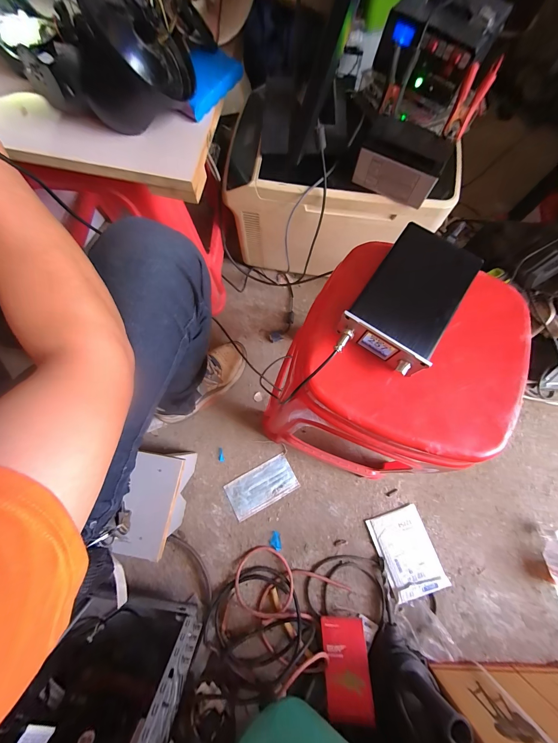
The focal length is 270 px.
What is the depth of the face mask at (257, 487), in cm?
68.7
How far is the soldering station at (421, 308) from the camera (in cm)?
31.3
